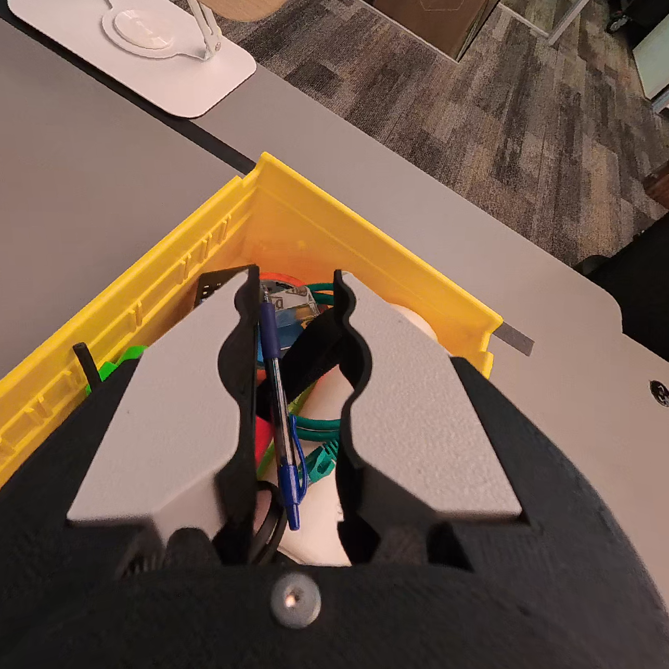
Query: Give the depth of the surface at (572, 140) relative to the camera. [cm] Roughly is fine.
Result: approximately 249 cm
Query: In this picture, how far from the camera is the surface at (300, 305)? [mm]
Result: approximately 283 mm
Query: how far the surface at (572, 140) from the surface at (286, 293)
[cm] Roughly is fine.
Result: approximately 284 cm
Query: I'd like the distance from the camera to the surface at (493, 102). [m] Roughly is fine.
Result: approximately 2.33 m
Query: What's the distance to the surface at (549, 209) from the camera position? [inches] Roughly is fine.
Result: approximately 80 in
